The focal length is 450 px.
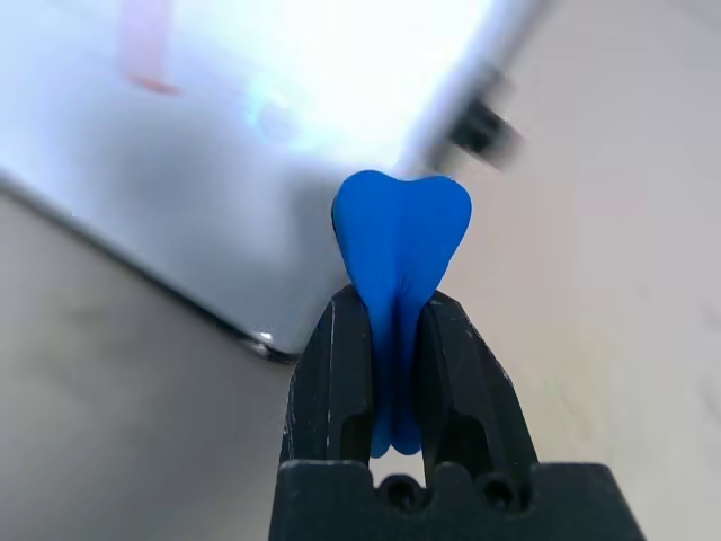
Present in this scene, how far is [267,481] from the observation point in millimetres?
136

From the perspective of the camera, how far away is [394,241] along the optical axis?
0.110 meters

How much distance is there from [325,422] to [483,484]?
0.091ft

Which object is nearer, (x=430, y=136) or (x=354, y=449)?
(x=354, y=449)

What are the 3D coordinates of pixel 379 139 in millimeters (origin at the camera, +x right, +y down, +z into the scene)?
(8, -42, 140)

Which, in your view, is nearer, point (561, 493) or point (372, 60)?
point (561, 493)

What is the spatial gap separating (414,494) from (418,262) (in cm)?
5.7

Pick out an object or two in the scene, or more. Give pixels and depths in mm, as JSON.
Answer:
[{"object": "blue eraser", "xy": [399, 241], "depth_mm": 110}]

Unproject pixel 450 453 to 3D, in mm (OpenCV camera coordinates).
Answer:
(19, 36, 86)

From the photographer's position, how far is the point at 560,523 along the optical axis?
6.1cm

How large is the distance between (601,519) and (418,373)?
0.164 ft

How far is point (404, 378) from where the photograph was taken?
110 mm

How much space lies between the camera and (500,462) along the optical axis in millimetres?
72

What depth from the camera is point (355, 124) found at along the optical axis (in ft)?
0.456

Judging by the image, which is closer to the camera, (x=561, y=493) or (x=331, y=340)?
(x=561, y=493)

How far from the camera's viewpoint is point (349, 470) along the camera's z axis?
0.064 m

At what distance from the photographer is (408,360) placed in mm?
110

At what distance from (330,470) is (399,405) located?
0.049 m
